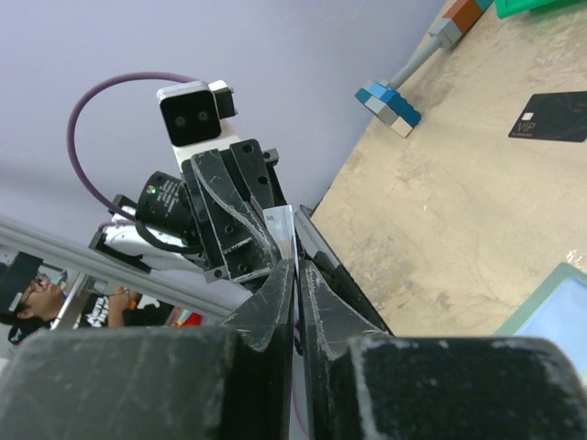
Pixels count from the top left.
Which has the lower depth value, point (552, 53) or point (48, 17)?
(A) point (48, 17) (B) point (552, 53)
(B)
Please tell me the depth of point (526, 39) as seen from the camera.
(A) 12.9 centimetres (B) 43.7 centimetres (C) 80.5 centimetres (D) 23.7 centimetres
(B)
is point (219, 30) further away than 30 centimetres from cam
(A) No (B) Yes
(B)
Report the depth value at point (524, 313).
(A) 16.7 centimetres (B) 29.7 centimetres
(B)
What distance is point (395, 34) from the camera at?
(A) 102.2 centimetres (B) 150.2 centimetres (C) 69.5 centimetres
(C)
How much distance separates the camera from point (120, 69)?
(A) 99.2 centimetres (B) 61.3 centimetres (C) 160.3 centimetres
(B)
